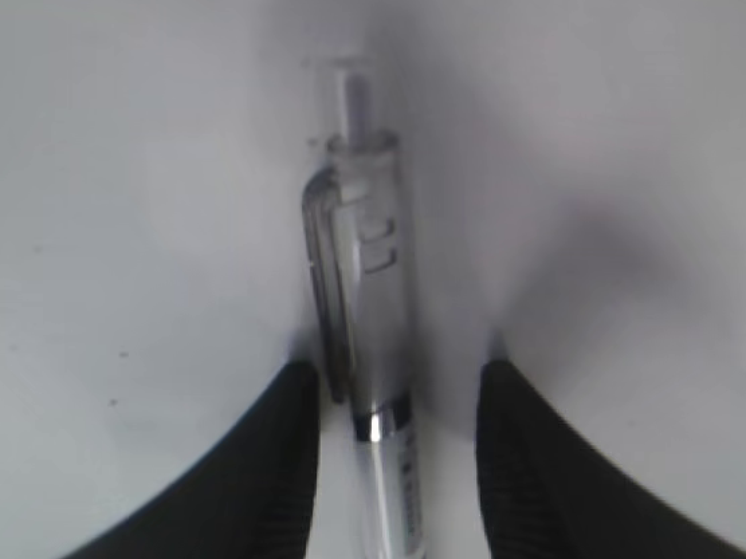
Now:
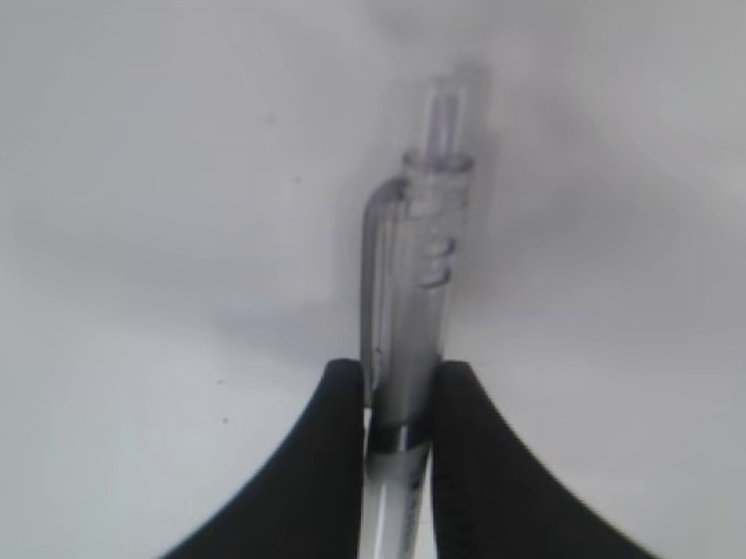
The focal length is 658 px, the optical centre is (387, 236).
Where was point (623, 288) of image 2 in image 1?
[594, 343]
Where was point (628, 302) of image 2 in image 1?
[594, 359]
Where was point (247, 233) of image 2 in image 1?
[208, 177]
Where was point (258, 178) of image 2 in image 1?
[246, 115]
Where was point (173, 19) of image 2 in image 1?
out of view
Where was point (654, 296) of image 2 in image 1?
[620, 359]
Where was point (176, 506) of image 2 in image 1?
out of view
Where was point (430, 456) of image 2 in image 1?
moved
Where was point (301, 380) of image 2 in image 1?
[210, 367]
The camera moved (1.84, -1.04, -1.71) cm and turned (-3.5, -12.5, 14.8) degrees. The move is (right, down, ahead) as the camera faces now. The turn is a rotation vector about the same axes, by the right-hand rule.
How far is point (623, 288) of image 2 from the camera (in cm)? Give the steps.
In image 1: (594, 343)
Lens distortion: small
Without the rotation = (594, 343) rotated by (3.5, 12.5, -14.8) degrees = (781, 230)
Parallax in x = 781 - 623 = 158 px
Pixels from centre = 781 - 387 = 394 px
Depth = (focal length * move right - pixels from centre * move ahead) / parallax = (658 * 1.84 - 394 * (-1.71)) / 158 = (1210.72 - (-673.74)) / 158 = 1884.46 / 158 = 11.9 cm
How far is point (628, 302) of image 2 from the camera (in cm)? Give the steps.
In image 1: (594, 359)
Lens distortion: small
Without the rotation = (594, 359) rotated by (3.5, 12.5, -14.8) degrees = (785, 247)
Parallax in x = 785 - 628 = 157 px
Pixels from centre = 785 - 387 = 398 px
Depth = (focal length * move right - pixels from centre * move ahead) / parallax = (658 * 1.84 - 398 * (-1.71)) / 157 = (1210.72 - (-680.58)) / 157 = 1891.3 / 157 = 12.0 cm
